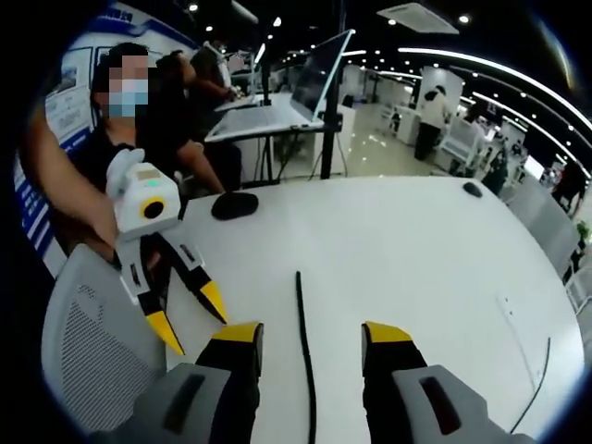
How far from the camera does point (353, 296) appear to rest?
264 mm

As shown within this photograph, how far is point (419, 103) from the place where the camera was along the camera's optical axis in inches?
140.36

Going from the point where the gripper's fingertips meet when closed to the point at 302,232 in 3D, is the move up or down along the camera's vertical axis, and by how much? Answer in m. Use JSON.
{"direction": "up", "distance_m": 0.056}

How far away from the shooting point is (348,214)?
1.307 feet

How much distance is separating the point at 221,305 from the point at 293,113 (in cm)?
50.5

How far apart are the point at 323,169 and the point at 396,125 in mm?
3975

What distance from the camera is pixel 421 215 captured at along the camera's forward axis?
16.24 inches

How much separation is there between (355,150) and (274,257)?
294.5 centimetres

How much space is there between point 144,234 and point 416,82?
19.786ft

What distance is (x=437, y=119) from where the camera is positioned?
7.130ft

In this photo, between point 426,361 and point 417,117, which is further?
point 417,117

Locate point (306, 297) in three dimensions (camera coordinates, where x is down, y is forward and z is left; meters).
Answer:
(0.094, 0.262, -0.003)

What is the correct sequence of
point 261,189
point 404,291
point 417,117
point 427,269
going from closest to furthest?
point 404,291
point 427,269
point 261,189
point 417,117

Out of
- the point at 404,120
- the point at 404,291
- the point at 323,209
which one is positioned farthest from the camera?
the point at 404,120

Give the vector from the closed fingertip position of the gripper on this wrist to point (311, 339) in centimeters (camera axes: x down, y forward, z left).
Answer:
(7.6, 9.2, -0.4)

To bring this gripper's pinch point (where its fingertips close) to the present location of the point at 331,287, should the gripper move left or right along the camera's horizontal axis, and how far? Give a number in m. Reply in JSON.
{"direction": "right", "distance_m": 0.035}

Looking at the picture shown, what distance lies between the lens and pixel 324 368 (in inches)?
7.46

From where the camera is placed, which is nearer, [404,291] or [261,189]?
[404,291]

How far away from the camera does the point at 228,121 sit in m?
0.474

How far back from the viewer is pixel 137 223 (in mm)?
133

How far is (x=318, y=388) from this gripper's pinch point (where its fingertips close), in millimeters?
129

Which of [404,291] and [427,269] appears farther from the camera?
[427,269]

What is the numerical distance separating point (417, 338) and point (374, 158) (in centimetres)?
283.8

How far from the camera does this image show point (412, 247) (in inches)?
13.33

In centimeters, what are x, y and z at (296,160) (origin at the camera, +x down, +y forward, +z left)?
(-83.9, 227.1, 9.8)

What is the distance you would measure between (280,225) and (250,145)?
1293 mm

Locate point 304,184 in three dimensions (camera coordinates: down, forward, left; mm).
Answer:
(-112, 476, 0)
